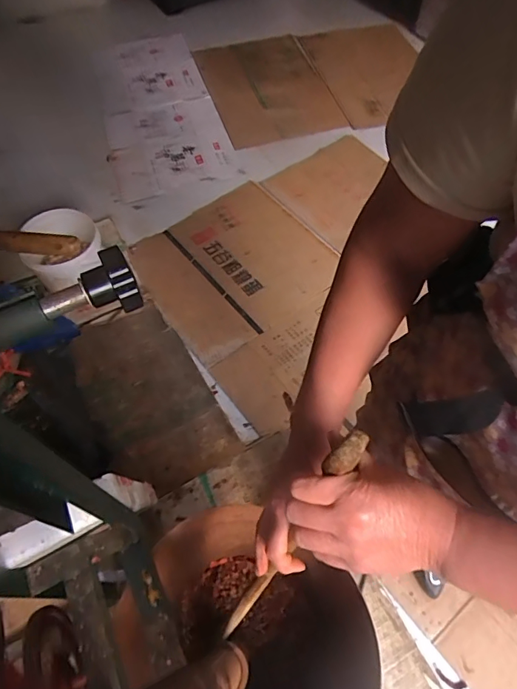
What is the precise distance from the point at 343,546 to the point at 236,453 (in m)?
0.94

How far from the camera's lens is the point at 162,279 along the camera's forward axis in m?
1.55

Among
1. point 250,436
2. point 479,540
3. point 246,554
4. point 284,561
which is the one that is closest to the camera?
point 479,540

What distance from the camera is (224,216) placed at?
166.5 centimetres

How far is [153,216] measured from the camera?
168.1 cm

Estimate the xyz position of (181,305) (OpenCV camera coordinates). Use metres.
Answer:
(-0.252, -0.128, 1.499)

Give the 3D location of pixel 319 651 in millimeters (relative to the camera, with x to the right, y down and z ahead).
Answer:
(114, 575, 855)

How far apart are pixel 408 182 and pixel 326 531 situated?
0.25 m

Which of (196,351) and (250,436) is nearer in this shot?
(250,436)

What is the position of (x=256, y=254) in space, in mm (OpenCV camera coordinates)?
(-7, -312, 1580)

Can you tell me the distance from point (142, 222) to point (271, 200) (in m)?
0.49

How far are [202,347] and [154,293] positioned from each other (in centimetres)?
26.1

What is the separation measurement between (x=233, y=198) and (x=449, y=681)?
1.57m

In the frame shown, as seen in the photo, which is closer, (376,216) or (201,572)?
(376,216)

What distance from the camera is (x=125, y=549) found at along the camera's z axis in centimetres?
69.7

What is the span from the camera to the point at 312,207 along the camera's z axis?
173.4 cm

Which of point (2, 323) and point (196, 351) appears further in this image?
point (196, 351)

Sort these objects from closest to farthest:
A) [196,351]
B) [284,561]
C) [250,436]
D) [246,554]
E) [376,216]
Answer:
1. [376,216]
2. [284,561]
3. [246,554]
4. [250,436]
5. [196,351]

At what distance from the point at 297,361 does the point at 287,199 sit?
0.73 m

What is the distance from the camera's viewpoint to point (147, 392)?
4.409ft

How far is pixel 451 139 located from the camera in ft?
0.81

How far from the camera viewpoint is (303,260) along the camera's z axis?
155.4 cm

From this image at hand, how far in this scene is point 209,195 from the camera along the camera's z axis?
173.6cm
